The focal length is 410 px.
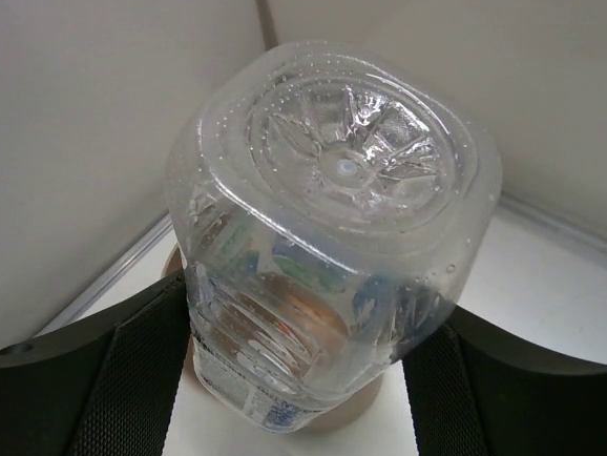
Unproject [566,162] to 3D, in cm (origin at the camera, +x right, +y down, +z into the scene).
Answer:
(32.5, -8.1, 49.7)

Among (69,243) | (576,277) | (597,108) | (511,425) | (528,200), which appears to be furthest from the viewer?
(69,243)

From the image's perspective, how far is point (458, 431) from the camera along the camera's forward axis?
0.268 feet

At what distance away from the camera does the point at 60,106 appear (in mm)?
536

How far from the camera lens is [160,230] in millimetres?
719

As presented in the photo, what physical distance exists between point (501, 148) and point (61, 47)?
57.7cm

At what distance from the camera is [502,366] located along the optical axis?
0.06 m

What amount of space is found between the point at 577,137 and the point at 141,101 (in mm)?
585

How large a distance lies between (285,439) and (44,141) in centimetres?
48.7

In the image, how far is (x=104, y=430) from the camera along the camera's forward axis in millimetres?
85

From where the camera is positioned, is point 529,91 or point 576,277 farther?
point 576,277

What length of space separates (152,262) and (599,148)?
63.1cm

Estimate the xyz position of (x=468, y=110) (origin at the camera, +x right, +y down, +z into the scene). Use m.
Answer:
(0.221, -0.157, 0.544)

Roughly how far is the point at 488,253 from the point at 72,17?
0.60 meters

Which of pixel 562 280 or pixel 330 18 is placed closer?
pixel 562 280

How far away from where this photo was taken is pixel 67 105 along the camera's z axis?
542 millimetres

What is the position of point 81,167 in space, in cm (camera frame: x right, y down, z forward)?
(-32.2, -8.8, 60.0)

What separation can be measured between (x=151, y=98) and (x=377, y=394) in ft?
1.73

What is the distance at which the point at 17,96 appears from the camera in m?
0.49

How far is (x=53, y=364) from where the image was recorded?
6.9 centimetres

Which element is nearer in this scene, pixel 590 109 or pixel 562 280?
pixel 590 109

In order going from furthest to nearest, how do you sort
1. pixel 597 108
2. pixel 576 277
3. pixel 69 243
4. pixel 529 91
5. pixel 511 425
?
1. pixel 69 243
2. pixel 576 277
3. pixel 529 91
4. pixel 597 108
5. pixel 511 425

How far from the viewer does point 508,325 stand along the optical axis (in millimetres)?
497
